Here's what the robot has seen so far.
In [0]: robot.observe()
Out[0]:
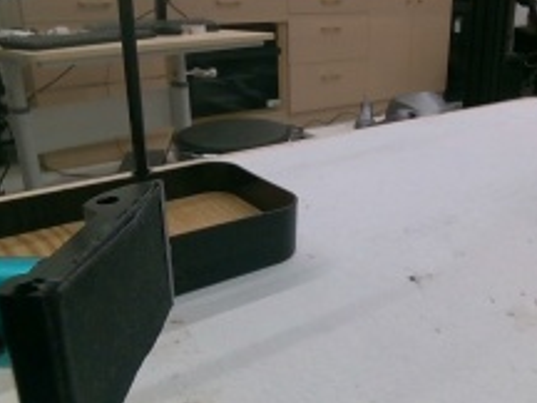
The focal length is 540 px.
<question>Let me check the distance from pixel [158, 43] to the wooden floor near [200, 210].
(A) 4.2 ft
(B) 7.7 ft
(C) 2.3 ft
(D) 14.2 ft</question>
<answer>A</answer>
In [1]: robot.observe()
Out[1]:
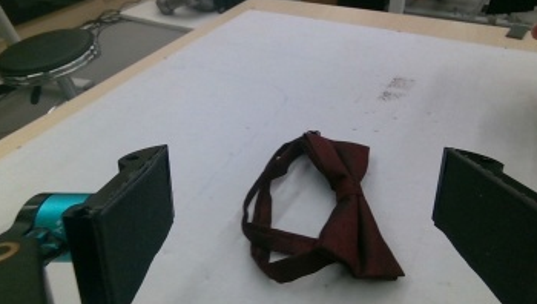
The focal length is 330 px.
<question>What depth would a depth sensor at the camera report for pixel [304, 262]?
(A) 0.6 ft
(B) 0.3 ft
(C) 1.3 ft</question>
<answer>A</answer>
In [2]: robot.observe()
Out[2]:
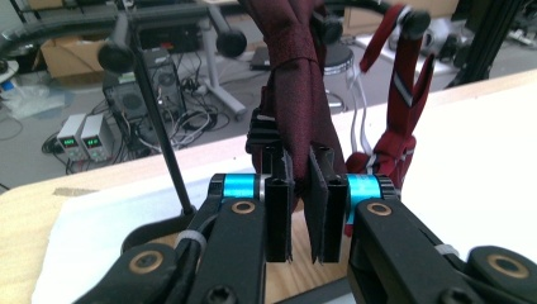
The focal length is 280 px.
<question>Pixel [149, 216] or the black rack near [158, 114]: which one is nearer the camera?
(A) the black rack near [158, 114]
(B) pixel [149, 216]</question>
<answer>A</answer>
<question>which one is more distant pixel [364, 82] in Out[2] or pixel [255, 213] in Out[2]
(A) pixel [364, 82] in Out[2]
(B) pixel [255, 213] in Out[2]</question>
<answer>A</answer>
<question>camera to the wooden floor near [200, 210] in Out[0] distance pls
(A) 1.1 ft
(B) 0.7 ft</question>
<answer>A</answer>
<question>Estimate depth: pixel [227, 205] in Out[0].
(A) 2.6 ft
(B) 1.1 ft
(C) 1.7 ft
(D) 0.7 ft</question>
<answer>B</answer>
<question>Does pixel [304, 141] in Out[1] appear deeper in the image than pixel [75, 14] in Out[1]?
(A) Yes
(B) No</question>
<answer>B</answer>
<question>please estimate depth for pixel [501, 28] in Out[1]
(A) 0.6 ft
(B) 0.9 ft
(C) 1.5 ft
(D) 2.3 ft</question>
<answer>C</answer>
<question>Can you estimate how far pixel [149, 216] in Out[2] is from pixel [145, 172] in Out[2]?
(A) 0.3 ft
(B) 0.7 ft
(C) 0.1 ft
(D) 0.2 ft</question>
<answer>A</answer>
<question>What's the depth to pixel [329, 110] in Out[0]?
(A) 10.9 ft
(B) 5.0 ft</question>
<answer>A</answer>
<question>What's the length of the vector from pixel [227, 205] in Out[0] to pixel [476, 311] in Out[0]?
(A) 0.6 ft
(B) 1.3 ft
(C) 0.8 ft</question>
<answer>A</answer>
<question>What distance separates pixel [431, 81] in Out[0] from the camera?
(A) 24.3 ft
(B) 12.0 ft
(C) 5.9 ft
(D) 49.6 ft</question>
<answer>B</answer>
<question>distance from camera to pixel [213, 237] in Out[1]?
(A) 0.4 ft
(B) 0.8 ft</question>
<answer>B</answer>
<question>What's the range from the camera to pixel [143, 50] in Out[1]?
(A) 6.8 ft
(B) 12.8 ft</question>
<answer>A</answer>
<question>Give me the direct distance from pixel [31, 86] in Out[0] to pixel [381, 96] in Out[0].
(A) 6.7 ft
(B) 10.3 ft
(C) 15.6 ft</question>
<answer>A</answer>
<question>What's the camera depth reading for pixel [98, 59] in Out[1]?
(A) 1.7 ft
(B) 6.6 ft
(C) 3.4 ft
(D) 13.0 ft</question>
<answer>B</answer>
